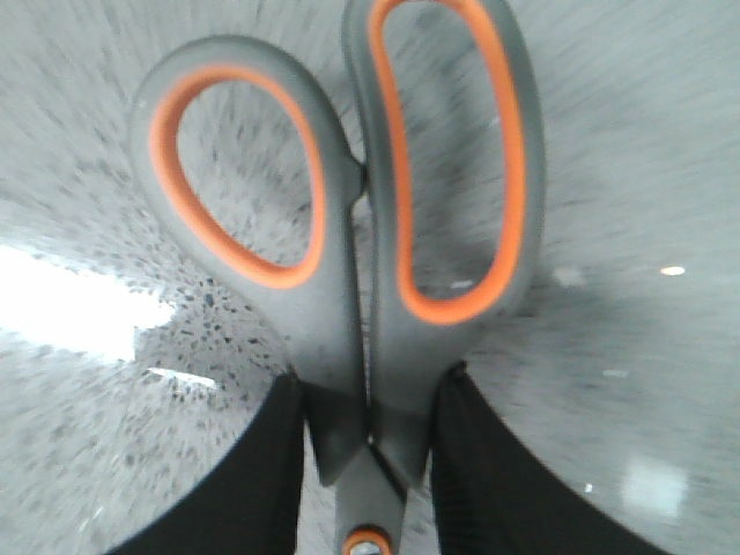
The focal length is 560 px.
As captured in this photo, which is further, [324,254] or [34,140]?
[34,140]

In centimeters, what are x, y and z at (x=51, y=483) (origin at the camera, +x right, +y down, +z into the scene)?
(-10.0, 6.8, 17.7)

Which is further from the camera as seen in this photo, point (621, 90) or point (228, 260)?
point (621, 90)

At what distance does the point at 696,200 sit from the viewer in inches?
8.38

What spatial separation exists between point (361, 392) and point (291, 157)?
99mm

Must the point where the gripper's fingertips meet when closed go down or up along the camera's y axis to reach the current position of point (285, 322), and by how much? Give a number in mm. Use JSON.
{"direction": "up", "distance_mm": 22}

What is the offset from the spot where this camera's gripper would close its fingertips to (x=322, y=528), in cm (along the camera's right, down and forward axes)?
(-1.9, 5.8, 7.6)

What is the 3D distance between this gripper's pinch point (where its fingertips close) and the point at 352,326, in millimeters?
26

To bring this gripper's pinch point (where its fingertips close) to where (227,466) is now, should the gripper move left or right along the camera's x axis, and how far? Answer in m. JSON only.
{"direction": "left", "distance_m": 0.022}

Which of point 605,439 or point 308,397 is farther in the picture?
point 605,439

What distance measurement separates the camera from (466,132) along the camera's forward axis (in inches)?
7.66

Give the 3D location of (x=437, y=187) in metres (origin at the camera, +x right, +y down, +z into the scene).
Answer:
(0.022, -0.027, 0.194)

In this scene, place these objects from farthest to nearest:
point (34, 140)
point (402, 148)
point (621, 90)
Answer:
point (621, 90) → point (34, 140) → point (402, 148)

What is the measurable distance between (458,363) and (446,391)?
1.2 cm

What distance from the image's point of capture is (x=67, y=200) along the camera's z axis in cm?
17.1

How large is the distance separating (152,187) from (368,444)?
63mm

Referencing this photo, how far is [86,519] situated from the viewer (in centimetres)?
18.0

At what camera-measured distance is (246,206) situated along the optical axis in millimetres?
181

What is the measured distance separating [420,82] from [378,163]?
10.5cm

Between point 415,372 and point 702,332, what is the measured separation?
0.162 m

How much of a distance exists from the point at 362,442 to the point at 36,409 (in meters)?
0.120

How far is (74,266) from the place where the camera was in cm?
17.3

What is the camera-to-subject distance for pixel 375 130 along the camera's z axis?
9.4 centimetres

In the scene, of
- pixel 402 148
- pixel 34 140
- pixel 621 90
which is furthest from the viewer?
pixel 621 90

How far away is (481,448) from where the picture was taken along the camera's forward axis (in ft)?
0.277

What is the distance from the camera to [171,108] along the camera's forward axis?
92 millimetres

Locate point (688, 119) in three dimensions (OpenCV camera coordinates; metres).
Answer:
(0.115, -0.053, 0.210)
